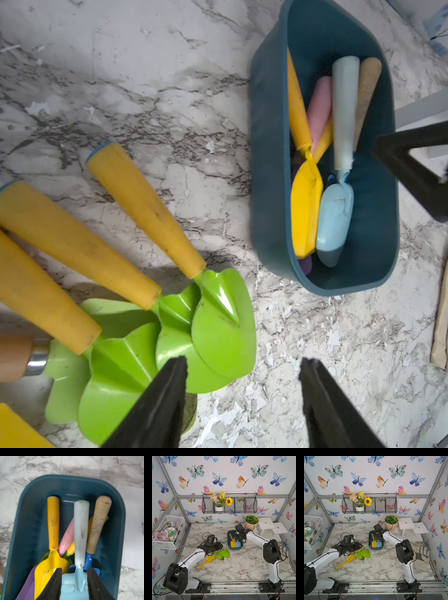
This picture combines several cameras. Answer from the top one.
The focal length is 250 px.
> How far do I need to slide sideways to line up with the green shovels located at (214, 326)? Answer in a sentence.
Laterally, the green shovels located at (214, 326) lie away from the gripper tips by 20 millimetres left.
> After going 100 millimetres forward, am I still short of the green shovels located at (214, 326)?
nope
